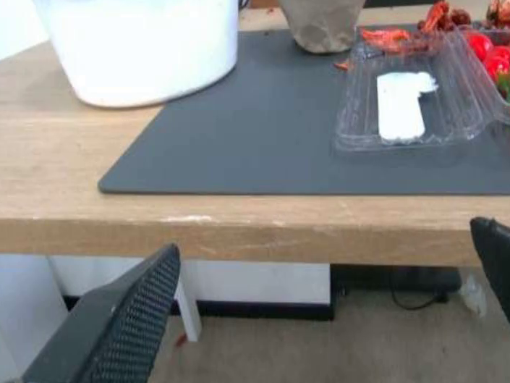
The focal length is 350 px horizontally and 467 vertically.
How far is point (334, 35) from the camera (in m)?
0.418
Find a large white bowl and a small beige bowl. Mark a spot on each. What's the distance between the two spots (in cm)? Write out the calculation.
Large white bowl: at (138, 35), depth ≈ 32.0 cm
Small beige bowl: at (323, 2), depth ≈ 38.1 cm
Offset in the image plane ≈ 18.1 cm
Depth offset = 38.1 - 32.0 = 6.1 cm
Straight-line distance = √(offset in the image plane² + depth offset²) = √(18.1² + 6.1²) = 19.1 cm
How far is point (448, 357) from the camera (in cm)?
100.7
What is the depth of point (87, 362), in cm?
7.1
